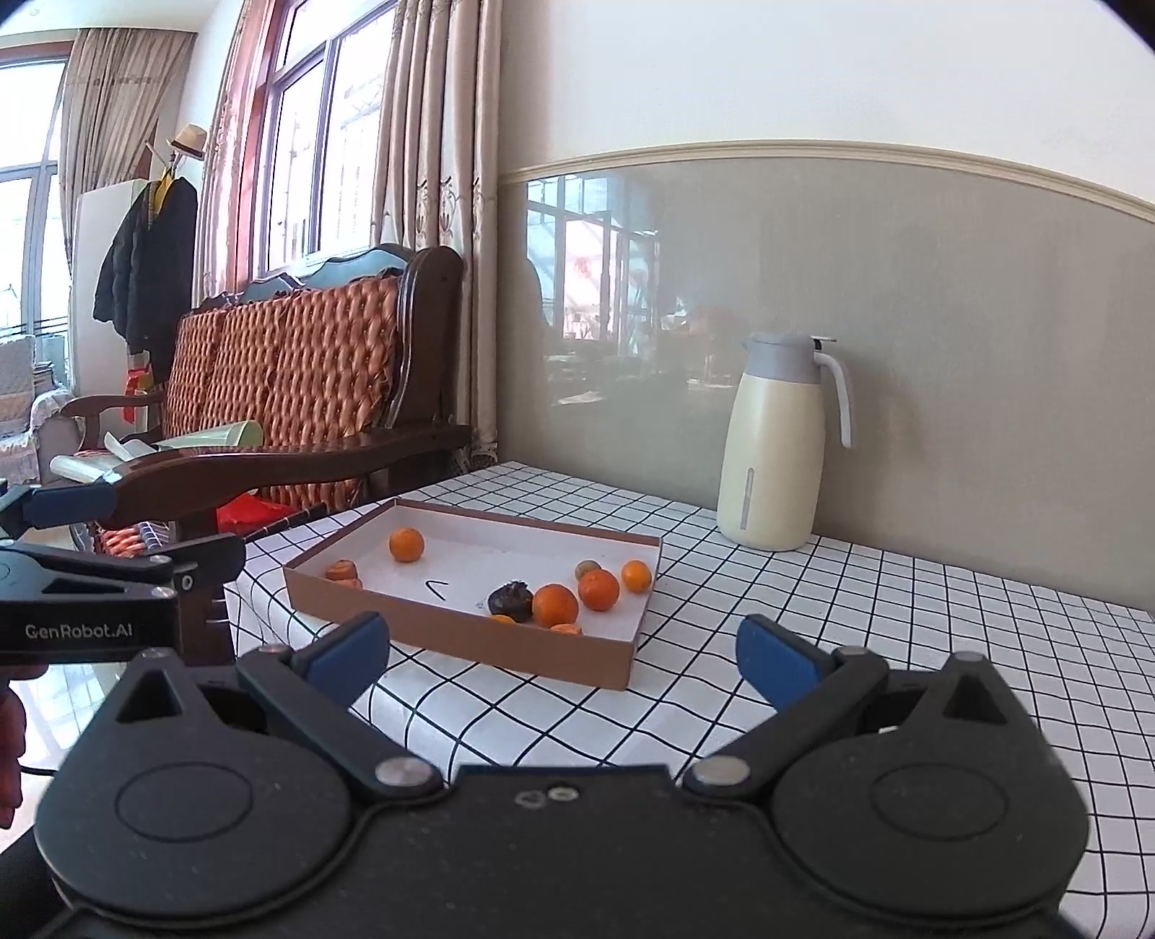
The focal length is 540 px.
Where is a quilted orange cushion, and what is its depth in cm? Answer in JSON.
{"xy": [289, 362], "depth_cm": 111.9}
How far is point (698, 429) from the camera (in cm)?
82.0
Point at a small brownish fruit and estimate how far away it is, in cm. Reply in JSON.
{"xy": [588, 567], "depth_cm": 54.9}
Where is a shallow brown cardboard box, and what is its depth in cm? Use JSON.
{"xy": [463, 640], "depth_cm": 42.1}
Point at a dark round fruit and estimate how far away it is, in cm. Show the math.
Position in the image: (511, 600)
Endpoints: (486, 601), (532, 601)
Size in pixels = 532 - 486 = 46 px
Actual size ~ 4.2 cm
Depth = focal length * actual size / size in pixels = 540 * 4.2 / 46 = 49.3 cm
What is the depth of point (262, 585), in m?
0.513
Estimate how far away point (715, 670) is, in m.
0.424
